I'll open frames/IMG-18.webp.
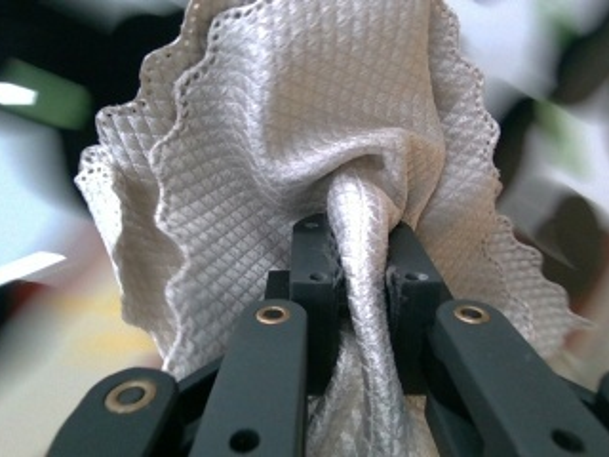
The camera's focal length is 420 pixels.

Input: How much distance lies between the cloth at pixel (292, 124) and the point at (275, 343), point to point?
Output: Roughly 4.9 centimeters.
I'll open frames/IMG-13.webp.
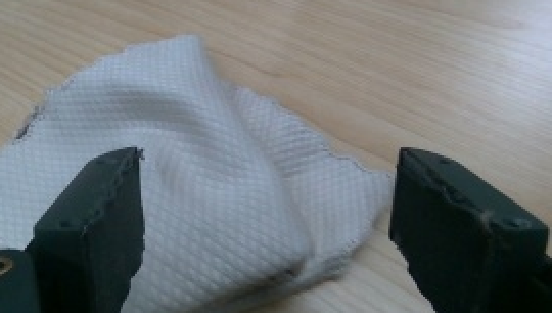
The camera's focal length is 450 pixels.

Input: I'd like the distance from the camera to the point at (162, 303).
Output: The depth is 13.3 centimeters.
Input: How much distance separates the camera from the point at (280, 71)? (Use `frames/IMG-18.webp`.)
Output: Close to 8.7 centimeters.
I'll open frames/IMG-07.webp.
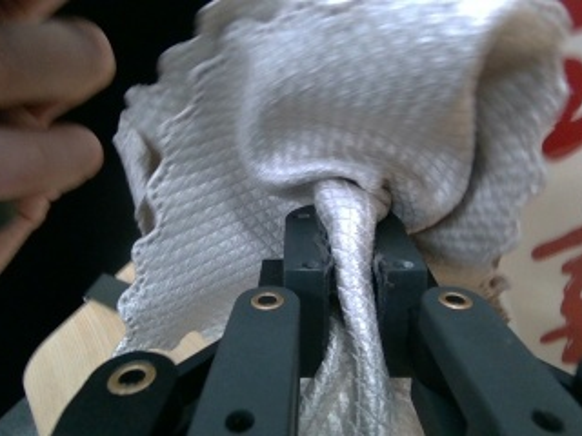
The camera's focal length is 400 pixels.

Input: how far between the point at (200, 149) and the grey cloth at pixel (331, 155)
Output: Roughly 3.1 centimeters.
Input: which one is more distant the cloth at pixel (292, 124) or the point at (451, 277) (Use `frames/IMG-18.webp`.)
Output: I'd go with the point at (451, 277).
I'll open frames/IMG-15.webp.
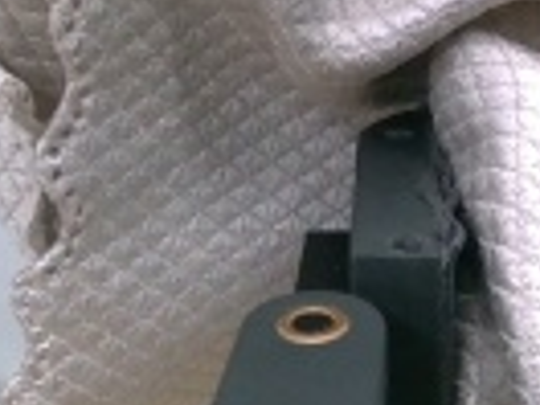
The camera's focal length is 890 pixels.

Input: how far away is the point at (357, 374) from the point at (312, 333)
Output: About 0.7 centimeters.
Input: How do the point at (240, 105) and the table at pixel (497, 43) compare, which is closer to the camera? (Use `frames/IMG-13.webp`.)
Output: The point at (240, 105) is closest.
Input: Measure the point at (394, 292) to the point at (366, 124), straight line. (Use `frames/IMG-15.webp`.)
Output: approx 2.7 centimeters
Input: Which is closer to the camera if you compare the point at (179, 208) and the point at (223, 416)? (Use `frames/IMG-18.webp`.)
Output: The closer one is the point at (223, 416).
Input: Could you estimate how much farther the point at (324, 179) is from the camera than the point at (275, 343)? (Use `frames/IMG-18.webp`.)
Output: That's about 3.0 centimeters.
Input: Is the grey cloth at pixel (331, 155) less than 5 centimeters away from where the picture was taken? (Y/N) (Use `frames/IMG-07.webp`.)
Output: N
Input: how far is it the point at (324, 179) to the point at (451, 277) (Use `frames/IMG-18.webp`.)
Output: 5.5 centimeters
